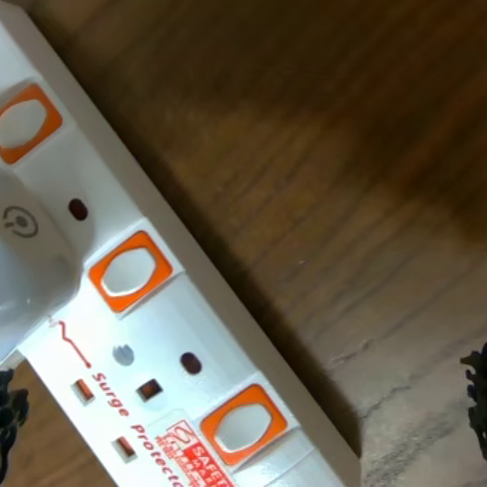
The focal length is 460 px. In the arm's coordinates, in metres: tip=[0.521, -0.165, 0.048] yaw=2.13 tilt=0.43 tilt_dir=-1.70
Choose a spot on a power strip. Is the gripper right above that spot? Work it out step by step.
Power strip: pixel (187, 402)
Going straight down, the gripper lands at: (281, 315)
Gap right in the image ≈ -0.021 m
Gap up in the image ≈ -0.021 m
Image right, in the arm's axes = (cos(yaw), sin(yaw)) = (cos(2.13), sin(2.13)) = (-0.531, 0.848)
Image up, in the arm's axes = (-sin(yaw), cos(yaw)) = (-0.848, -0.531)
Move = gap right × image right + gap up × image up = -0.021 × (-0.531, 0.848) + (-0.021) × (-0.848, -0.531) = (0.029, -0.007) m
Target = tip + move = (0.521, -0.165) + (0.029, -0.007) = (0.550, -0.172) m
Length of the move = √(0.029² + (-0.007)²) = 0.030 m
Lined up (within 0.02 m)? 0.030 ≥ 0.02, so no
